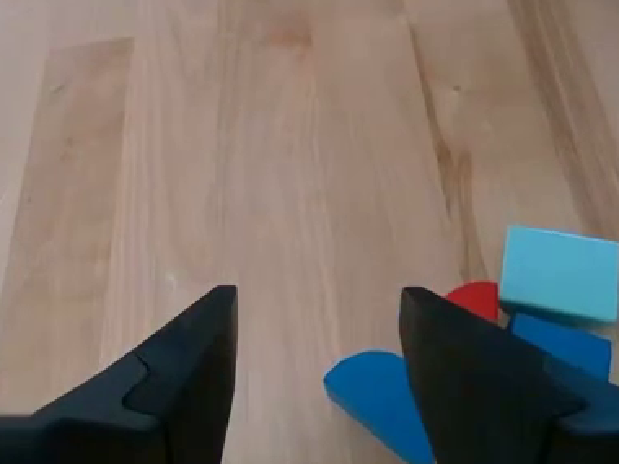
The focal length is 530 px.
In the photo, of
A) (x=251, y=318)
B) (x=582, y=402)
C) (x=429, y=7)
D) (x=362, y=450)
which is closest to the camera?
(x=582, y=402)

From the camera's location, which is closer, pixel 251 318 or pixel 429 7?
pixel 251 318

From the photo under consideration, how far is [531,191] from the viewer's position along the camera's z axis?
0.213 metres

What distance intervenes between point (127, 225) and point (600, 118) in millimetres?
202

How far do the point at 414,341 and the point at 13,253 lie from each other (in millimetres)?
191

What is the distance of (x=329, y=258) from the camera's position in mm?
208

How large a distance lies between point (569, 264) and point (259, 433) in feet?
0.390

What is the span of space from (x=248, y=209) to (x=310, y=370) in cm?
7.1

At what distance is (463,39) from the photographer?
0.817 ft

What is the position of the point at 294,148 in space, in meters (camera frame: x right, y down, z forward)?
(-0.007, -0.036, 0.231)

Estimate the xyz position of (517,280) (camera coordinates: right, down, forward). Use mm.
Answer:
(68, 16, 180)

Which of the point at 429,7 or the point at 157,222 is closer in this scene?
the point at 157,222

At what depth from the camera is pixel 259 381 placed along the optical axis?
19.0 centimetres

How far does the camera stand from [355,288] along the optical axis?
0.662 ft

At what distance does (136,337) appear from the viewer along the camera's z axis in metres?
0.200

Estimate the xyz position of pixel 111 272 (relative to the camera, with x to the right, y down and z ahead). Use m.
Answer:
(-0.082, 0.017, 0.212)

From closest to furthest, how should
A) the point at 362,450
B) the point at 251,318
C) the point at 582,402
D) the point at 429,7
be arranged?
1. the point at 582,402
2. the point at 362,450
3. the point at 251,318
4. the point at 429,7

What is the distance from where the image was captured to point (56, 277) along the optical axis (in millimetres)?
213

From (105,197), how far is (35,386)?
8.3 centimetres

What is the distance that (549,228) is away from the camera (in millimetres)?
206

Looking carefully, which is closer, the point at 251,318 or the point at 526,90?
the point at 251,318

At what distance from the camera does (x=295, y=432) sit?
0.595ft

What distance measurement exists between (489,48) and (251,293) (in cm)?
15.6
